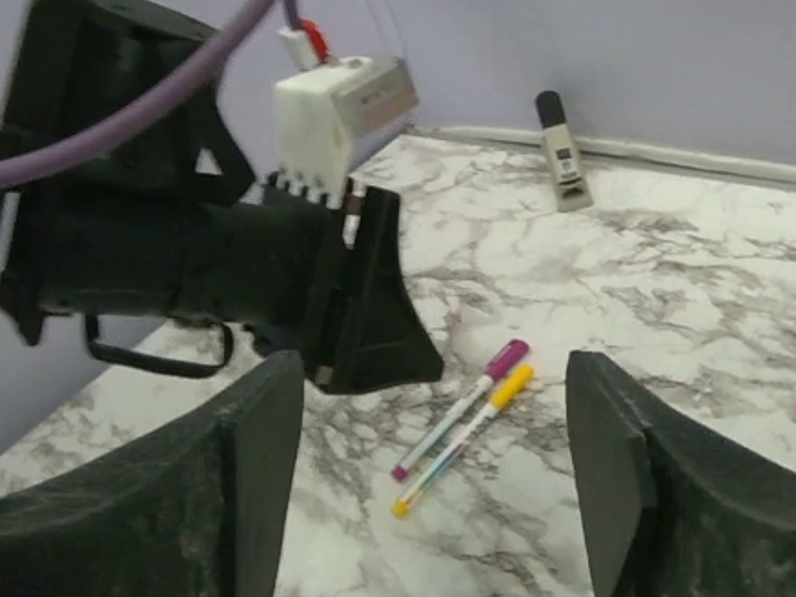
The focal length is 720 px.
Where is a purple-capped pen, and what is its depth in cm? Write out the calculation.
Location: (514, 350)
Opposite edges: (392, 476), (524, 342)
Apparent span = √((524 − 392)² + (476 − 342)²) = 188 px
Real span ≈ 13.8 cm
Distance = focal length × real span ÷ apparent span = 720 × 13.8 ÷ 188 = 52.9 cm
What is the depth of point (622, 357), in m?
0.52
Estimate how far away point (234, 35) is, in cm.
21.9
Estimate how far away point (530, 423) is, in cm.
49.6
